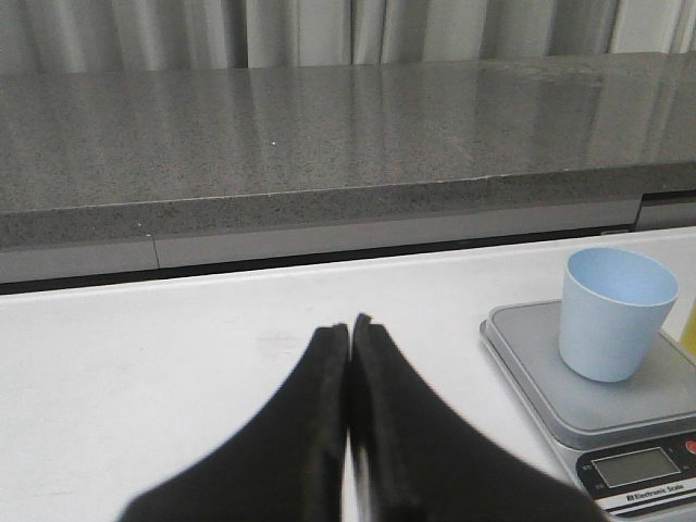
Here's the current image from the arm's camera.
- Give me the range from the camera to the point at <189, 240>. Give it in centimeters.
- About 58.4 cm from the camera.
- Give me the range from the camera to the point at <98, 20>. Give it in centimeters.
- About 104.3 cm from the camera.
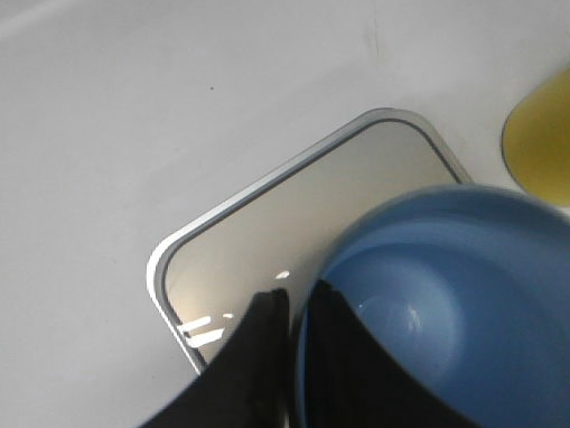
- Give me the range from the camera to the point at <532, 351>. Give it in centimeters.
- About 16.2 cm from the camera.
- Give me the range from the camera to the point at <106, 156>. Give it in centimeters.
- About 26.9 cm from the camera.
